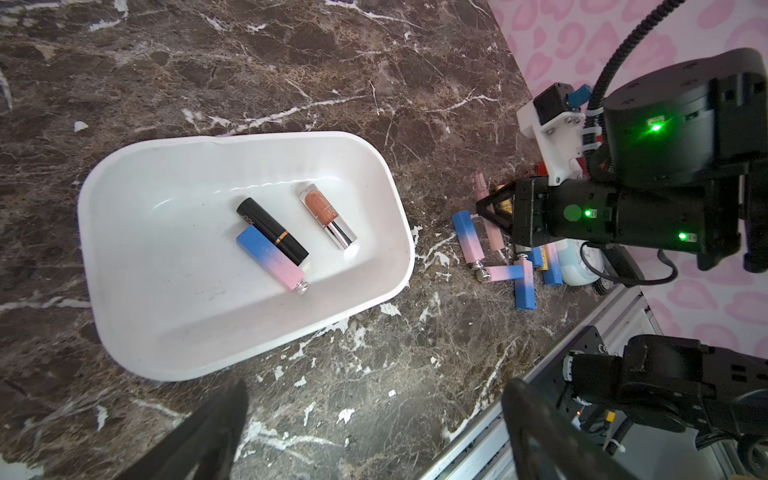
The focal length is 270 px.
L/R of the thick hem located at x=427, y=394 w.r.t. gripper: Thick hem not found.
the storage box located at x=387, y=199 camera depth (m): 0.293
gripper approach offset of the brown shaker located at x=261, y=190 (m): Not in this picture.
